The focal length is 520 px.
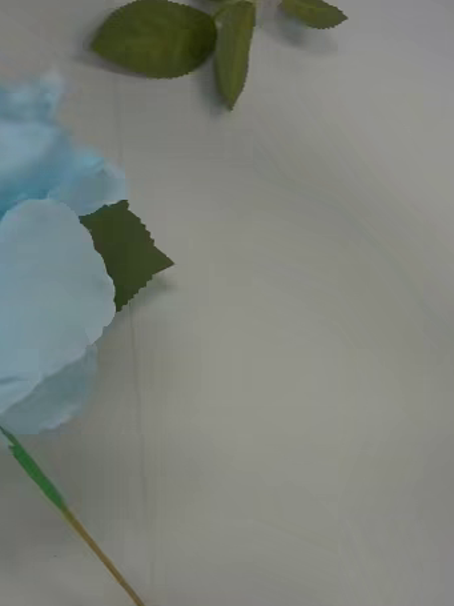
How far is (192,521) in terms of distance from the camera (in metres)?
0.261

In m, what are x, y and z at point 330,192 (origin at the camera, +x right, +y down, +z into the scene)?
(0.065, -0.069, 0.335)

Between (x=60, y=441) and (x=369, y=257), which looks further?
(x=369, y=257)

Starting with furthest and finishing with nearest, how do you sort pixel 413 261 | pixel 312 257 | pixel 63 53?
pixel 413 261 > pixel 312 257 > pixel 63 53

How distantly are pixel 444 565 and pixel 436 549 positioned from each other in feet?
0.044

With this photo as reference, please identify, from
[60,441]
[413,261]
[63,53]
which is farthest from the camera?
[413,261]

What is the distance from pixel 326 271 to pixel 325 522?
5.95 inches

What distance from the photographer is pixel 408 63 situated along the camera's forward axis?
1.264 feet

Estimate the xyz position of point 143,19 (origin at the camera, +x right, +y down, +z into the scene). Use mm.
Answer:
(-45, -151, 290)

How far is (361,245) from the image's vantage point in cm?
34.0

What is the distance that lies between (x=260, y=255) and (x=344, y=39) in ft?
0.551

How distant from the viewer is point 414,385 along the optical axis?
34.3cm

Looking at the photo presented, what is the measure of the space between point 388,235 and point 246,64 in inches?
5.45

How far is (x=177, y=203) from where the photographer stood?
0.286 meters

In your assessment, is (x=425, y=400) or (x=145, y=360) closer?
(x=145, y=360)

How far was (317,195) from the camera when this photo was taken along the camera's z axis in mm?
330

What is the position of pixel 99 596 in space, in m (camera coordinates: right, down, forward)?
(-0.061, 0.139, 0.235)

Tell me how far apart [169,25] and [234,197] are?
0.323 ft

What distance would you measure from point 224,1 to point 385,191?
152mm

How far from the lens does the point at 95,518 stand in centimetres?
24.0

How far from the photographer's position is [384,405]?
0.329 metres

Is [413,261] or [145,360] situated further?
[413,261]

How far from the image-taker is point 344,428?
0.312 m
